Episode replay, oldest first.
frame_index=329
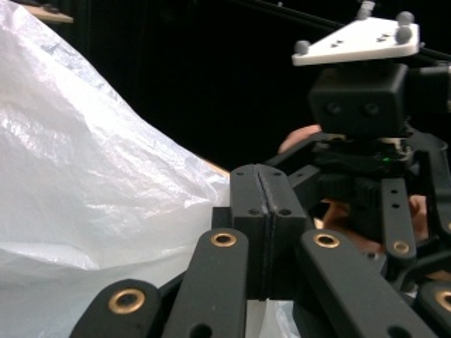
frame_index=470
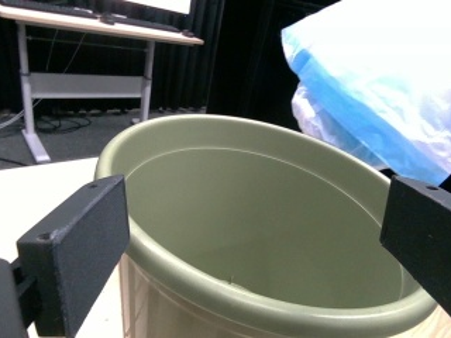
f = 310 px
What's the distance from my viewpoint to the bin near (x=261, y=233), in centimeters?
29
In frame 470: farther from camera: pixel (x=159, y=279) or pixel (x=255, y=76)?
pixel (x=255, y=76)
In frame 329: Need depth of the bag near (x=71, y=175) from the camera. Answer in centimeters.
13
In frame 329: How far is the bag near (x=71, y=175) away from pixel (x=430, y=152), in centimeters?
16
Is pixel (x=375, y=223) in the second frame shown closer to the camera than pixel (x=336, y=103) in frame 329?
No.
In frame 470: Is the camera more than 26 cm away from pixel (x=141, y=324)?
No.
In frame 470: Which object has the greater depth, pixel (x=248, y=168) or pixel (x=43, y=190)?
pixel (x=43, y=190)
